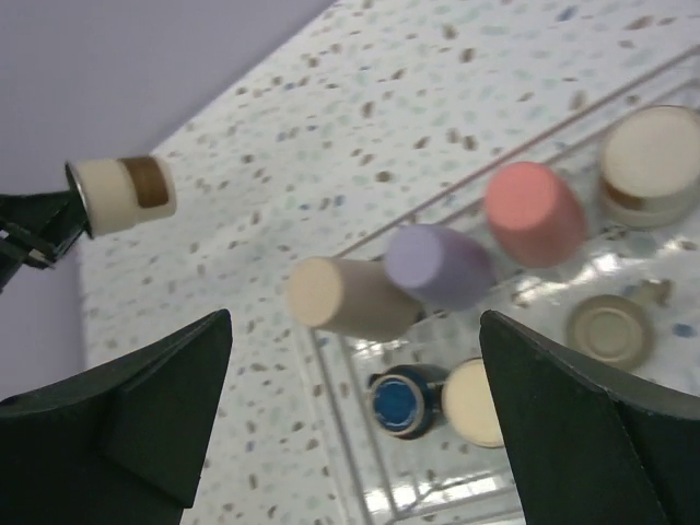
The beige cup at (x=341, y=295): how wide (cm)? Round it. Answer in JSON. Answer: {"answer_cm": 7}
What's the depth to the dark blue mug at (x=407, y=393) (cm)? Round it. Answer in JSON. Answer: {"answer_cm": 36}
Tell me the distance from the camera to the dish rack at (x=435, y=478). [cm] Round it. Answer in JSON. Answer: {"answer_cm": 46}
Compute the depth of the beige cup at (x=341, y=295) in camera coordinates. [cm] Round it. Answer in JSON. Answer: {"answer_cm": 35}
